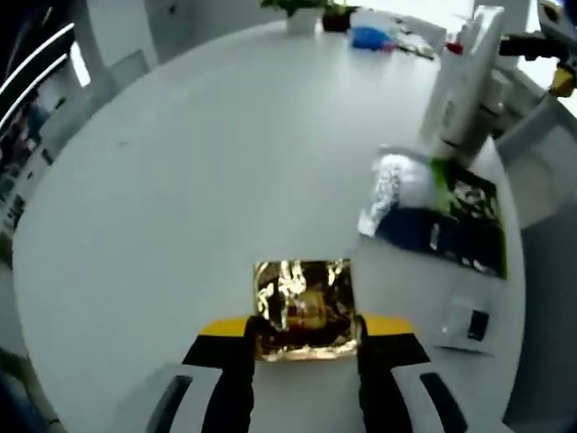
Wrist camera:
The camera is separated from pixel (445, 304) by 117 mm.
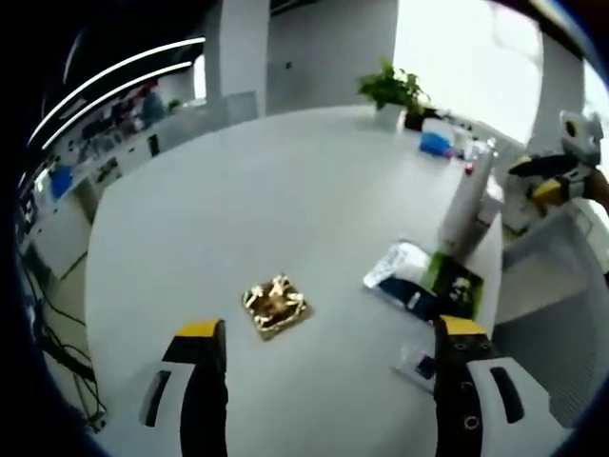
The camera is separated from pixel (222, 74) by 1579 mm.
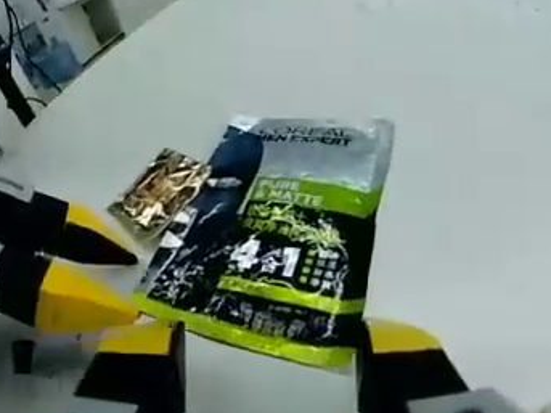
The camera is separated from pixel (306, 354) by 130 mm.
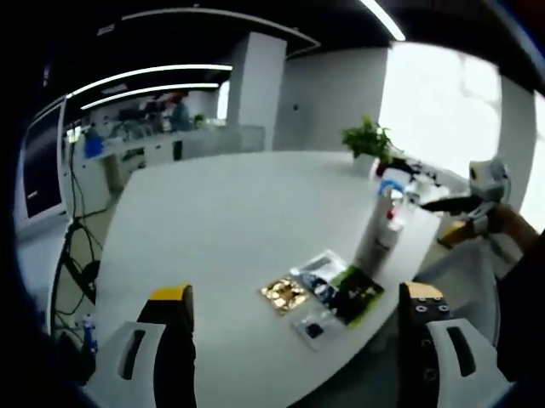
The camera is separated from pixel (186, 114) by 2831 mm.
